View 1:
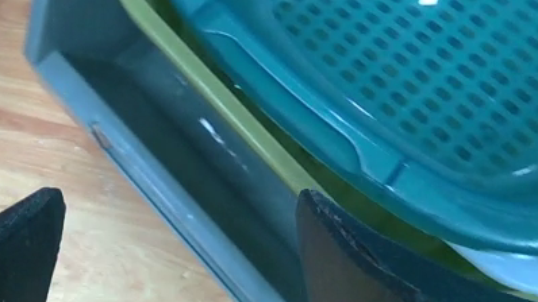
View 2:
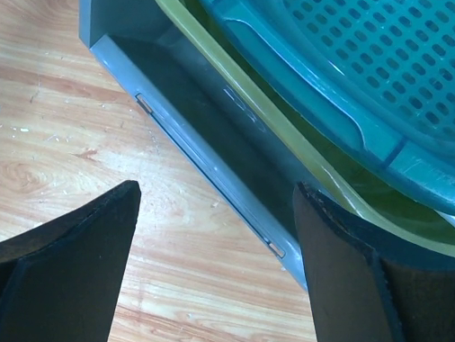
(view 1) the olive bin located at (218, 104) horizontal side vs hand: right
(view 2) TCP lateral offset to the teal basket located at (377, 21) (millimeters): 117 to the right
